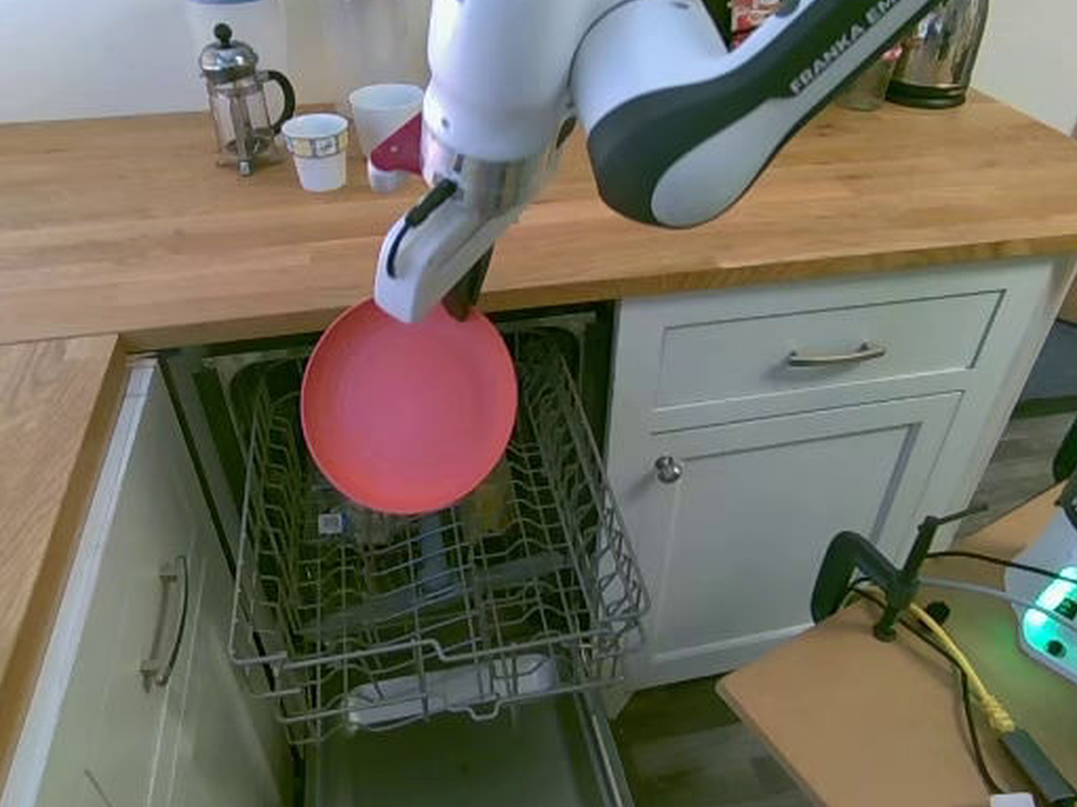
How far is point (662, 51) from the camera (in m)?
0.458
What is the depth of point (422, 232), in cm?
55.3
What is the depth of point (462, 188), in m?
0.557
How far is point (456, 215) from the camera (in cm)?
56.5
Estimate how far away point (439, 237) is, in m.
0.556
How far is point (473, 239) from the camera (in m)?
0.612
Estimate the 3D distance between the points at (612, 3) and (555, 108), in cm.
7.5
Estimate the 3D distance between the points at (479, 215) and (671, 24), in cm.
19.5
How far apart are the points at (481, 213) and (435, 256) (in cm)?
6.1
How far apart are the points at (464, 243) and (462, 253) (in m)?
0.011
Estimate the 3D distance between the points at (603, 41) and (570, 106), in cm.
6.5
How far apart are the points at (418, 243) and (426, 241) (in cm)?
0.6
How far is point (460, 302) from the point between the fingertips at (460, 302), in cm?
1.8
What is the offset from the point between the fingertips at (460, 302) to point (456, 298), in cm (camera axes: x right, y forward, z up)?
-0.2, -1.9, 0.2
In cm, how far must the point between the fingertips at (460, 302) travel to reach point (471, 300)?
2.0
